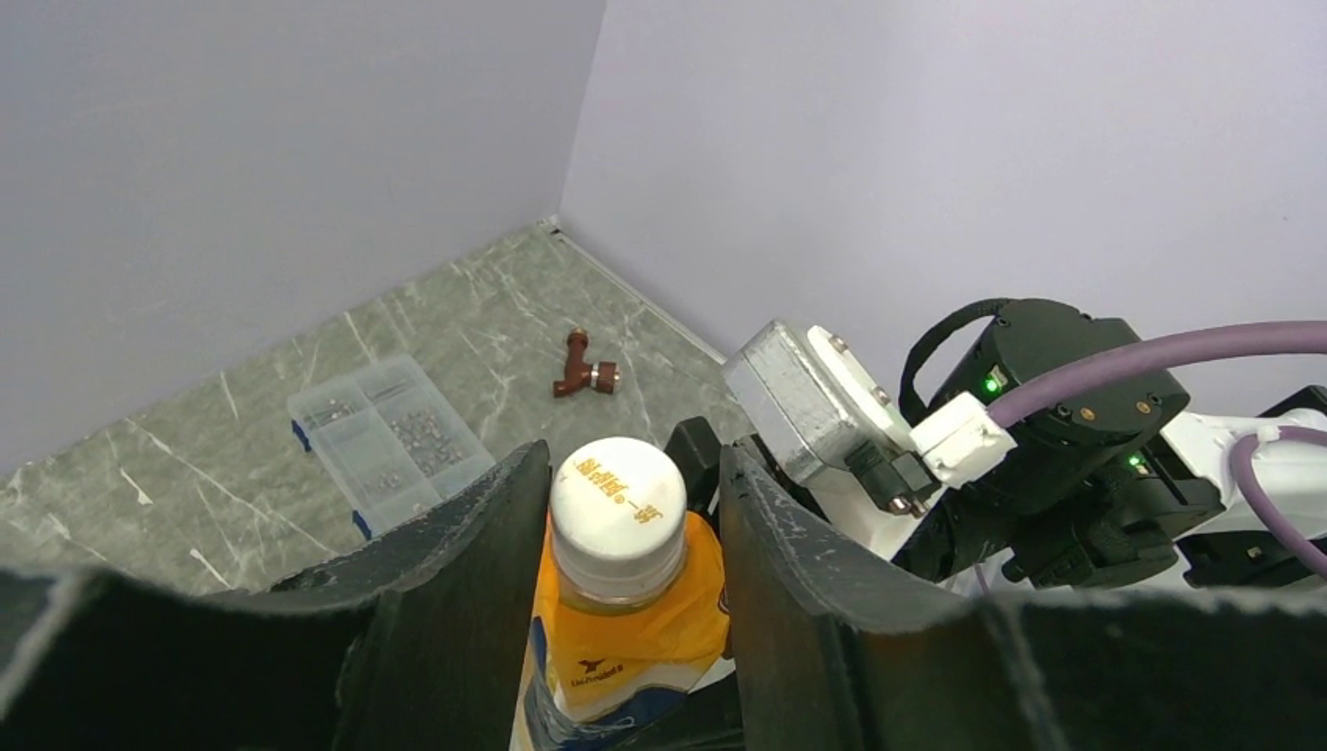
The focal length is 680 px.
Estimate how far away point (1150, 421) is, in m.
0.22
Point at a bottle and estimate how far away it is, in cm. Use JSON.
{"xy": [628, 626], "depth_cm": 16.1}
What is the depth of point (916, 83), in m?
0.68
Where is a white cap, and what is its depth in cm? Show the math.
Location: (620, 492)
Edges: (617, 437), (617, 601)
Size in the image = 601 - 437 = 164 px
Actual size: about 3.7 cm
Distance from the camera = focal length * actual size / size in the image = 680 * 3.7 / 164 = 15.3 cm
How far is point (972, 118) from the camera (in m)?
0.67
